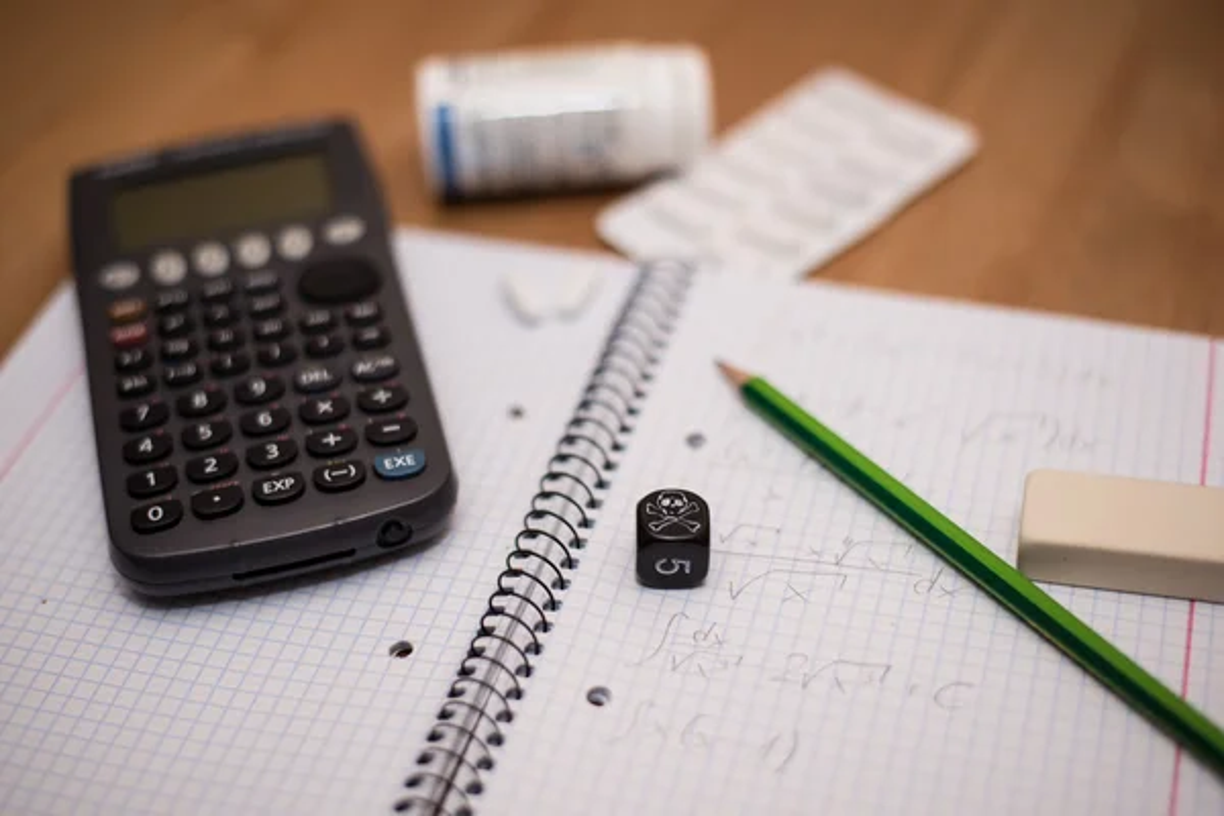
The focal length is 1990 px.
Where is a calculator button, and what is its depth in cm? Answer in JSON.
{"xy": [339, 282], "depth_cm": 55.2}
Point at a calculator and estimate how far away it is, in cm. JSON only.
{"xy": [253, 362], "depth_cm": 53.1}
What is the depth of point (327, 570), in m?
0.50
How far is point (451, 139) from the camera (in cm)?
60.5
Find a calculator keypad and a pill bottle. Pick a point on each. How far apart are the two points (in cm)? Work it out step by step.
Calculator keypad: pixel (253, 378), depth ≈ 52.6 cm
Pill bottle: pixel (559, 117), depth ≈ 60.7 cm
Difference in the image plane ≈ 11.3 cm
Depth difference = 60.7 - 52.6 = 8.1 cm
Straight-line distance = √(difference in the image plane² + depth difference²) = √(11.3² + 8.1²) = 13.9 cm
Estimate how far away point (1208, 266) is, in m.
0.59
